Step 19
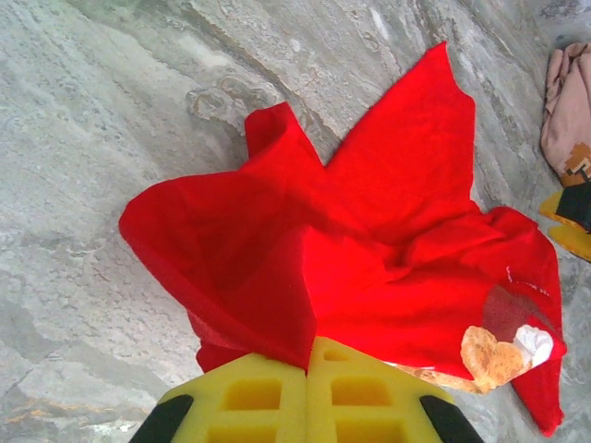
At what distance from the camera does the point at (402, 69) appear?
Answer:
Around 0.367 m.
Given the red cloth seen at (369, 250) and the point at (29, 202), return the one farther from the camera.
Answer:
The red cloth seen at (369, 250).
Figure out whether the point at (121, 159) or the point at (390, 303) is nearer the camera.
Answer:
The point at (121, 159).
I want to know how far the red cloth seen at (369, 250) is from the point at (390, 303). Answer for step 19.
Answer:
Around 0.043 m.
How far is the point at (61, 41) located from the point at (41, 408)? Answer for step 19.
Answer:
Around 0.195 m.
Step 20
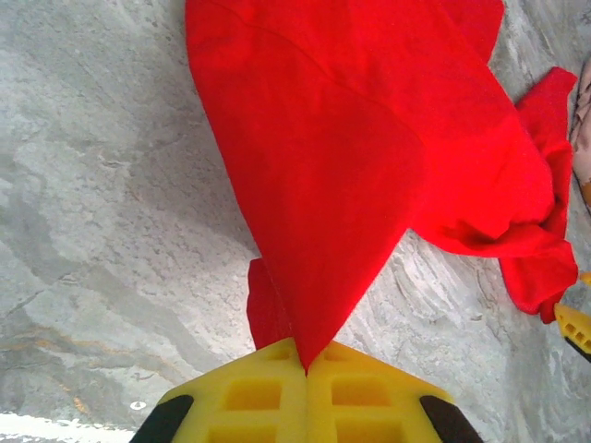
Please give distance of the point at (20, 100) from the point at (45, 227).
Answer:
Around 0.052 m.
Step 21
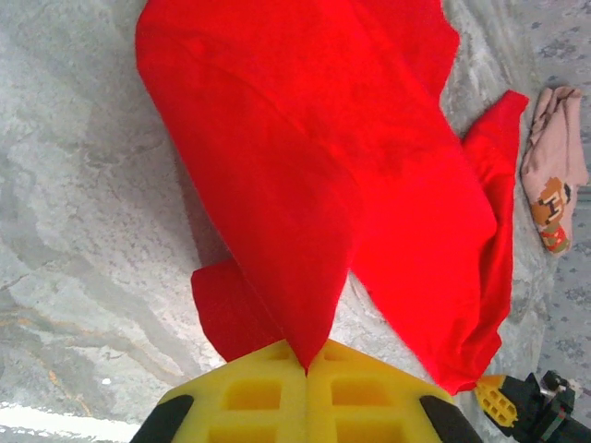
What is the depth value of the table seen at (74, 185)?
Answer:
Around 0.179 m.
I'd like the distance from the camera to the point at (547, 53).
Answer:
Around 0.599 m.
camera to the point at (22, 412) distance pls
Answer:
Around 0.170 m.
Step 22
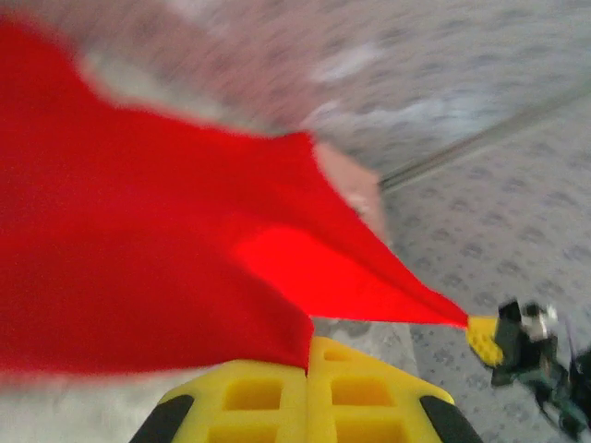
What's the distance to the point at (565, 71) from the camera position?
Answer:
Around 0.676 m.
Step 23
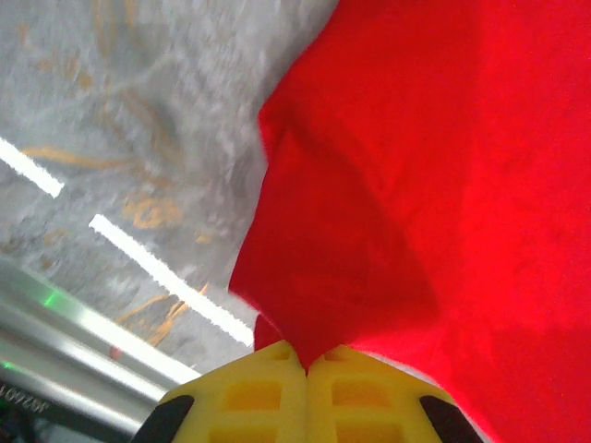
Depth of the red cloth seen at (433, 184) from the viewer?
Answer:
Around 0.205 m.
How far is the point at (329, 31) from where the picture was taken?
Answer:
Around 0.152 m.
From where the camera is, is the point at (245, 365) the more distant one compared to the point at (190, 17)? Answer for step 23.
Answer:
No.
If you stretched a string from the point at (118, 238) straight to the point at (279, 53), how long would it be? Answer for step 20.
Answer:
Around 0.131 m.
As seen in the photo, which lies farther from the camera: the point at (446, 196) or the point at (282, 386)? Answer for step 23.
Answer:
The point at (446, 196).
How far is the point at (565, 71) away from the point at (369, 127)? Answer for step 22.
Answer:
Around 0.375 m.
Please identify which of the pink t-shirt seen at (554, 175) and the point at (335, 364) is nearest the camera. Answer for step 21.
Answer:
The point at (335, 364).
